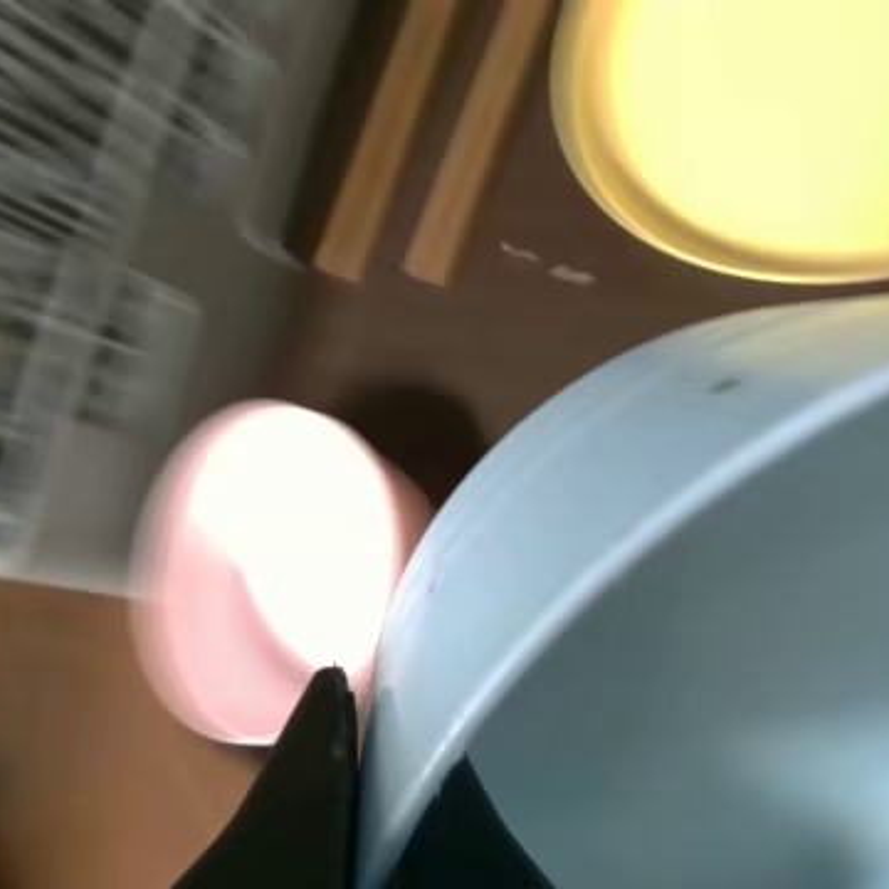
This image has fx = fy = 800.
The in-plane displacement between the gripper axis and the yellow plate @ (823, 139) amounts to 140 mm right and 54 mm up.
